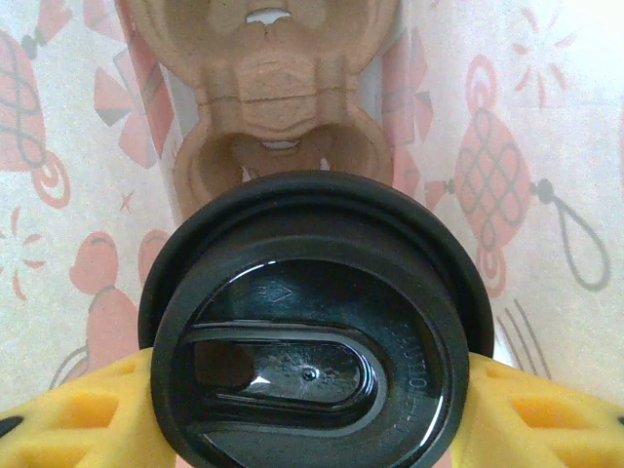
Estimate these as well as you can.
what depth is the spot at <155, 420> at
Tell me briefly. In this image, the depth of the spot at <155, 420> is roughly 6.5 cm.
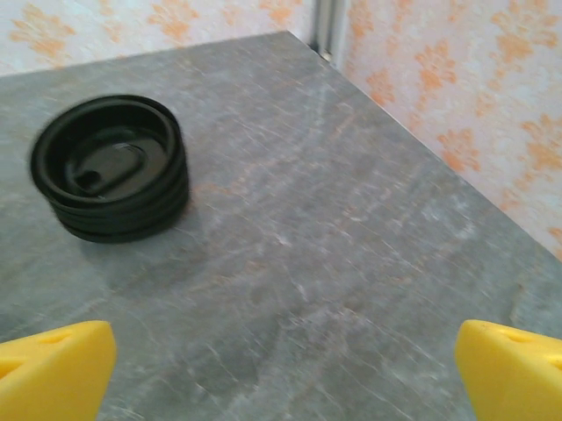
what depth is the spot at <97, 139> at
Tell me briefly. In this image, the depth of the spot at <97, 139> is roughly 23.0 cm.
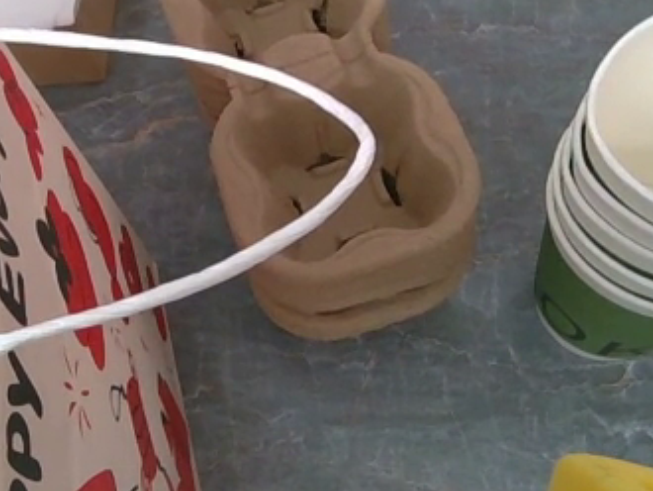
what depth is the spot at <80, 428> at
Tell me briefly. In this image, the depth of the spot at <80, 428> is roughly 19.4 cm.
